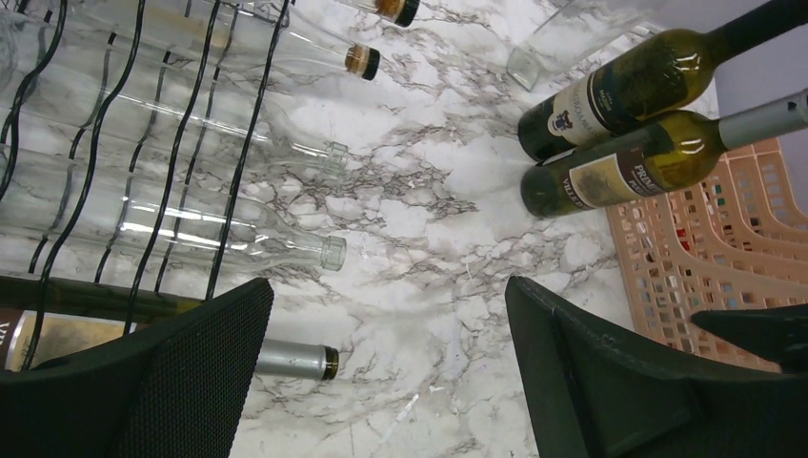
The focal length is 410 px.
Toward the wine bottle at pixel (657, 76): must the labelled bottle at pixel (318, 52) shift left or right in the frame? Right
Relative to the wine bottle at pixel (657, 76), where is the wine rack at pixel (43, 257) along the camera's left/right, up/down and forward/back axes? Left: 51.0 centimetres, then down: 16.3 centimetres, then back: 6.5 centimetres
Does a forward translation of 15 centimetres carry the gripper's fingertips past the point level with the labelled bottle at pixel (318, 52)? No
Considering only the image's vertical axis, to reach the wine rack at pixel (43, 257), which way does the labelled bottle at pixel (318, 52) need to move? Down
